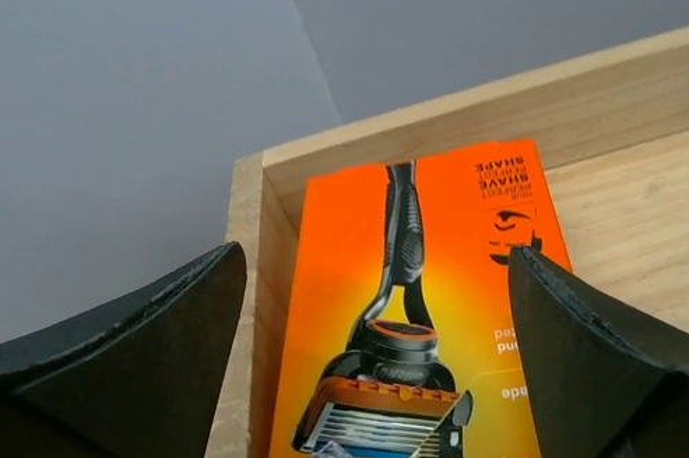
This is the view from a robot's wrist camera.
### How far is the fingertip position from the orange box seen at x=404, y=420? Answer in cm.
5.0 cm

